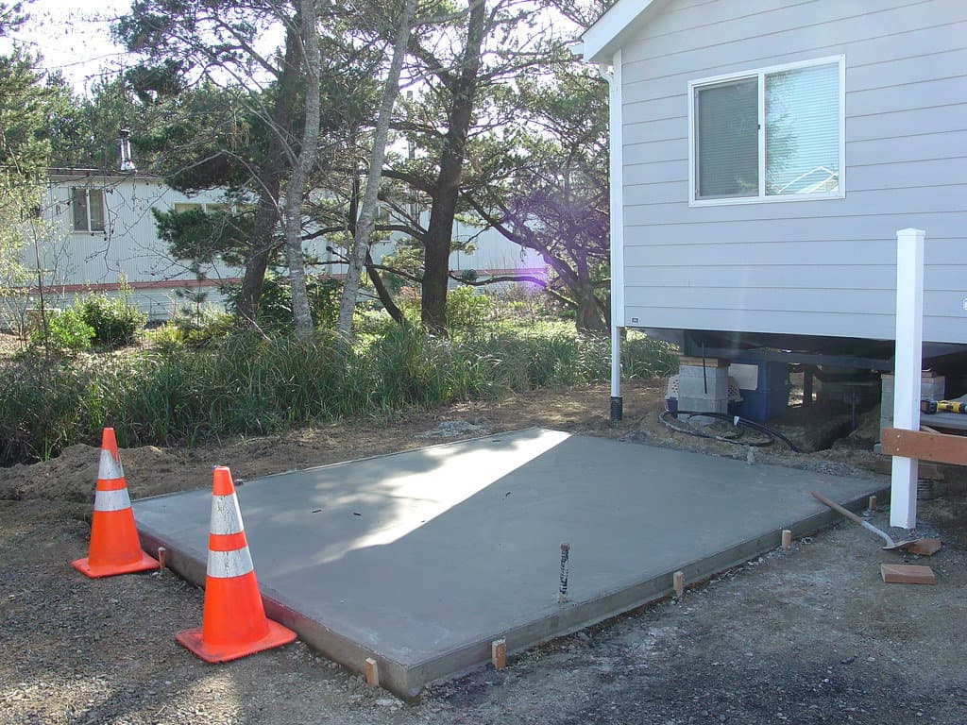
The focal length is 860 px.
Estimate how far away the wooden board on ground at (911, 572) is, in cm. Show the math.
Edges: (880, 572), (934, 574)
True size ≈ 28.8 cm
Size in the image = √((934 − 880)² + (574 − 572)²) = 54 px
Depth = focal length × true size / size in the image = 860 × 28.8 / 54 = 458.7 cm
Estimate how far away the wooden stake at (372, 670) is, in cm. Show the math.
Edges: (370, 657), (372, 687)
True size ≈ 11.8 cm
Size in the image = √((372 − 370)² + (687 − 657)²) = 30 px
Depth = focal length × true size / size in the image = 860 × 11.8 / 30 = 338.3 cm
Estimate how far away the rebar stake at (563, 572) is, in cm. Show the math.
Edges: (565, 542), (563, 602)
True size ≈ 28.1 cm
Size in the image = √((565 − 563)² + (602 − 542)²) = 60 px
Depth = focal length × true size / size in the image = 860 × 28.1 / 60 = 402.8 cm
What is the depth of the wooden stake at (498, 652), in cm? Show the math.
Edges: (498, 638), (498, 670)
True size ≈ 13.3 cm
Size in the image = 670 − 638 = 32 px
Depth = focal length × true size / size in the image = 860 × 13.3 / 32 = 357.4 cm
